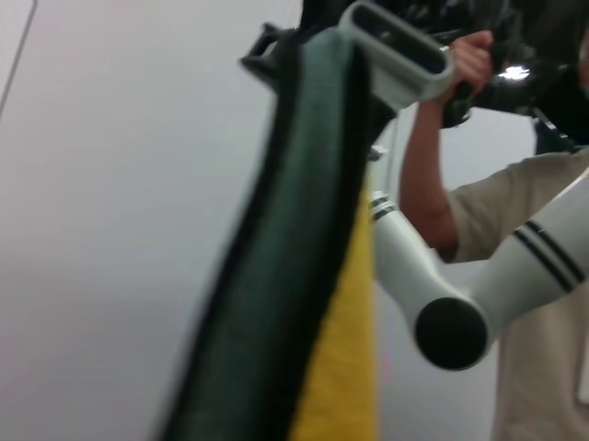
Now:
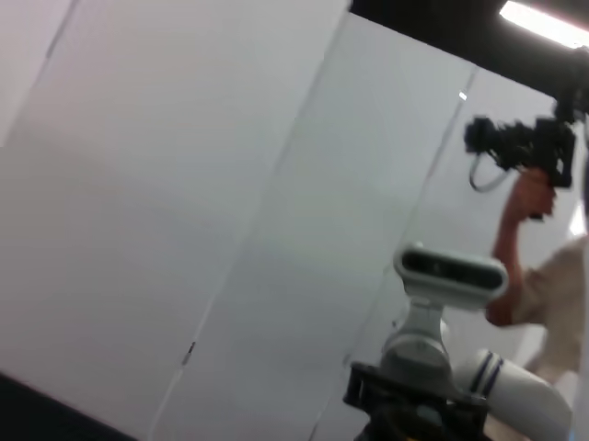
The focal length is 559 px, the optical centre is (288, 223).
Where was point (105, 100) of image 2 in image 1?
[60, 200]
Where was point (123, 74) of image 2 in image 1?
[75, 168]
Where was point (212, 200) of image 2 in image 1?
[202, 282]
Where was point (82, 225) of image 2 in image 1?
[61, 347]
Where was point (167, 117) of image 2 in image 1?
[133, 203]
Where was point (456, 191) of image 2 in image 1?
hidden
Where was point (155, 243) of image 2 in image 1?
[149, 346]
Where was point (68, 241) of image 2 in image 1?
[48, 369]
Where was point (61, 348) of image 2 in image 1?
out of view
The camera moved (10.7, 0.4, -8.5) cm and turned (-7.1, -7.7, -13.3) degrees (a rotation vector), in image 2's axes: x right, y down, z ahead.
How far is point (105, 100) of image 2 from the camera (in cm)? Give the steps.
Match in image 1: (60, 200)
Lens distortion: small
With the camera's turn undone = (60, 200) rotated by (7.1, 7.7, 13.3) degrees = (159, 91)
Shift in x = 159 - 105 = 54 px
Pixels from centre = 159 - 288 = -129 px
Depth = (focal length × move right - pixels from centre × move ahead) / shift = (559 × 10.7 - (-129) × (-8.5)) / 54 = (5981.3 - 1096.5) / 54 = 4884.8 / 54 = 90.5 cm
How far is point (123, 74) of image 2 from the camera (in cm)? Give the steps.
Match in image 1: (75, 168)
Lens distortion: small
With the camera's turn undone = (75, 168) rotated by (7.1, 7.7, 13.3) degrees = (178, 62)
Shift in x = 178 - 123 = 55 px
Pixels from centre = 178 - 288 = -110 px
Depth = (focal length × move right - pixels from centre × move ahead) / shift = (559 × 10.7 - (-110) × (-8.5)) / 55 = (5981.3 - 935) / 55 = 5046.3 / 55 = 91.8 cm
